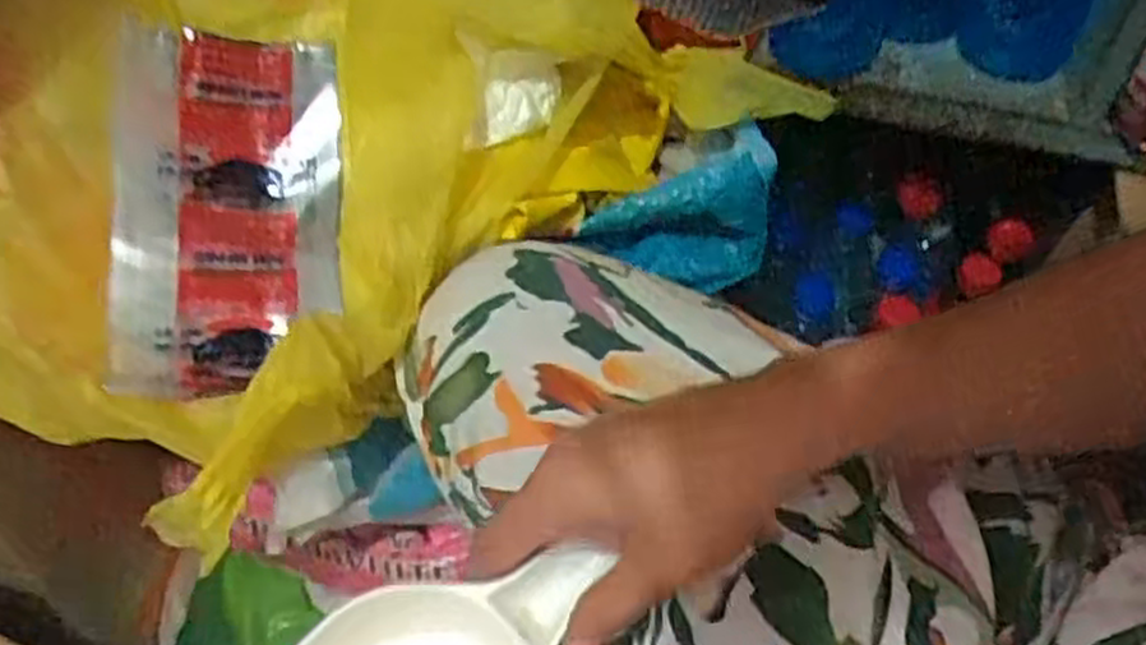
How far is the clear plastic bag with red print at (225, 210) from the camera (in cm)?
46.5
